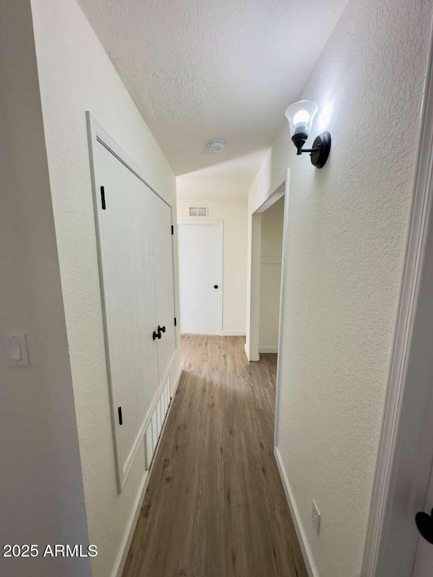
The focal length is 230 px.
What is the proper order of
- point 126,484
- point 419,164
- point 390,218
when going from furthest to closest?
point 126,484 → point 390,218 → point 419,164

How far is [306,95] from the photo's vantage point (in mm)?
1190

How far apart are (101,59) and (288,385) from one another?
191 centimetres

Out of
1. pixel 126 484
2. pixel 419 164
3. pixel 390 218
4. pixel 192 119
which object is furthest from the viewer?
pixel 192 119

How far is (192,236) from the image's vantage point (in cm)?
400

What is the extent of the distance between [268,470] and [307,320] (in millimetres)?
1244

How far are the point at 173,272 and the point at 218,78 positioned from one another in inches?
65.9

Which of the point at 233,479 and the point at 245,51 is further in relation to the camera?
the point at 233,479

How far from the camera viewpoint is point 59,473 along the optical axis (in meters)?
0.83

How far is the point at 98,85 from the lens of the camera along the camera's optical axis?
94 cm

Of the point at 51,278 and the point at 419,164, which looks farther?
the point at 51,278

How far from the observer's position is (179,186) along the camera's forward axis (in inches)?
124

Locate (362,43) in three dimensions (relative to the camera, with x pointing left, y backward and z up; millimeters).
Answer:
(-464, -730, 779)

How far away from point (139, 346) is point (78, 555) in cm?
84

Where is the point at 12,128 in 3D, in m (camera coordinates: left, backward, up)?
(0.59, -0.67, 0.46)

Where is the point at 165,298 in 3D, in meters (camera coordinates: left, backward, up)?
(0.47, -2.12, -0.09)

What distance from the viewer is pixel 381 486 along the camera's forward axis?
2.09 ft

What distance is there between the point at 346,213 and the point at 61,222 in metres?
0.97

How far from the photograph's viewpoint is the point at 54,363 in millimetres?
769

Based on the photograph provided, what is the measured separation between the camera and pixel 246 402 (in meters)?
2.41

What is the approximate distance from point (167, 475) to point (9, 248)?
1.73 m

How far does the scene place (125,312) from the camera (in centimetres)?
120

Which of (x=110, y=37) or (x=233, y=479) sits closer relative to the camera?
(x=110, y=37)
